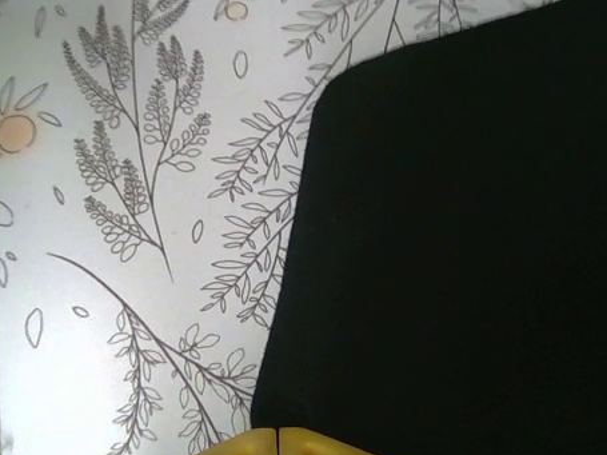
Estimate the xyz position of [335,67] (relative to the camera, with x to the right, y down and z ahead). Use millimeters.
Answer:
(8, -42, 142)

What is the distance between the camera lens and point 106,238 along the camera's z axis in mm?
124

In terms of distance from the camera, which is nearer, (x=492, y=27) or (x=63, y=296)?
(x=63, y=296)

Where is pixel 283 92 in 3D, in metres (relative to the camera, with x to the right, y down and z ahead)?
(-0.005, -0.035, 0.139)

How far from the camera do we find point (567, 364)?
11.6 centimetres

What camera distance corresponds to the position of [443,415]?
0.366 feet

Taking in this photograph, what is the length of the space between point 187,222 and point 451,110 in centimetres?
7.1

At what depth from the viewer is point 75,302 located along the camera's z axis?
0.391ft

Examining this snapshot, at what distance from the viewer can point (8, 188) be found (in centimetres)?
12.6

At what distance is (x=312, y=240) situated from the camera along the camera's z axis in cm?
12.4

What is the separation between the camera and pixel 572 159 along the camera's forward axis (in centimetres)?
13.0

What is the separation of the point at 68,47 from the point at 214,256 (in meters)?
0.070

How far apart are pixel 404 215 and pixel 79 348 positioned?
0.082 m

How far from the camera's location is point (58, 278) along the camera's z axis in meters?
0.120

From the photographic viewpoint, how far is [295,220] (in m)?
0.128

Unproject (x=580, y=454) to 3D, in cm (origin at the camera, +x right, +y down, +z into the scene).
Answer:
(5.9, 4.8, 11.1)

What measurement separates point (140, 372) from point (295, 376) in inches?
1.40

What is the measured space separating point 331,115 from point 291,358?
6.2 cm

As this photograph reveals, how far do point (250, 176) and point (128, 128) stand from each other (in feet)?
0.111

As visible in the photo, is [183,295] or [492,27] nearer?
[183,295]
